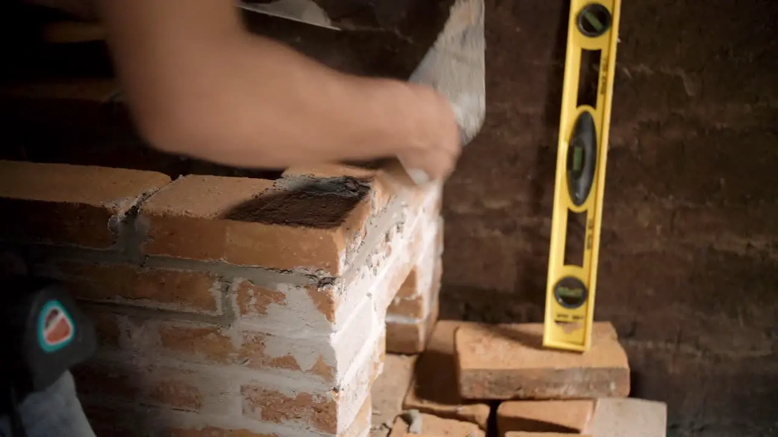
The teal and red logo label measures 3.1 centimeters across.
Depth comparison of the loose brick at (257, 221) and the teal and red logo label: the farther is the loose brick.
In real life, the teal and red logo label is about 4.4 centimeters long.
